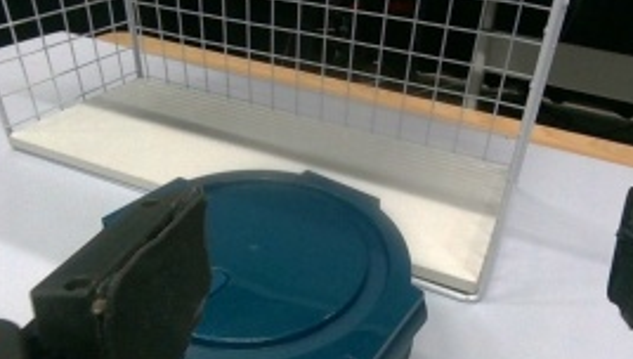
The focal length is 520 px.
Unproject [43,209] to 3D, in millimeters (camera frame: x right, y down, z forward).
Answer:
(-192, 21, 378)

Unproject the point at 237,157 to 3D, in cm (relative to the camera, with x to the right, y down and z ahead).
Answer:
(-6.2, -1.8, 42.1)

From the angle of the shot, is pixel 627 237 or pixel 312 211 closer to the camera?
pixel 627 237

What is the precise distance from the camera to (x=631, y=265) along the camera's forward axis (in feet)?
0.277

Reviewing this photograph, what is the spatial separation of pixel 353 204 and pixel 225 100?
28.1 centimetres

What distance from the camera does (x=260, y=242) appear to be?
0.244 m

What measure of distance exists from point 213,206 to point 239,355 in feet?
0.311

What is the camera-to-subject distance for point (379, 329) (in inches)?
7.88

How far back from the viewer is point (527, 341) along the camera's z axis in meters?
0.280

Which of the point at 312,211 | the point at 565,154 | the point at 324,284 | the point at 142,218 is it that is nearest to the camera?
the point at 142,218

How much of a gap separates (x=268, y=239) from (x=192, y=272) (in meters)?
0.156

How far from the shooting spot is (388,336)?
0.647 feet

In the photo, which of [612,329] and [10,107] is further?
[10,107]

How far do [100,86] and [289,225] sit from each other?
0.403 m

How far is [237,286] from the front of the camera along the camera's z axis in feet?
0.716

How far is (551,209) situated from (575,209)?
2.0 cm

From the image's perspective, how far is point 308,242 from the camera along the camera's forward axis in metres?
0.245

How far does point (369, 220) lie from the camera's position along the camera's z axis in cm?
26.3

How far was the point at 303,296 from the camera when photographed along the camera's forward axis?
0.704ft

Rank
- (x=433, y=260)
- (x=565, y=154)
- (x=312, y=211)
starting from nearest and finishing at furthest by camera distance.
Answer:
(x=312, y=211), (x=433, y=260), (x=565, y=154)

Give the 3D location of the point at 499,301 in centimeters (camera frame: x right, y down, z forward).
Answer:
(11.4, 7.5, 30.8)

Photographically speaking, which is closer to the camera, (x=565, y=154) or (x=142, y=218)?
(x=142, y=218)

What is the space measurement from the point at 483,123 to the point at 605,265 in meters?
0.227
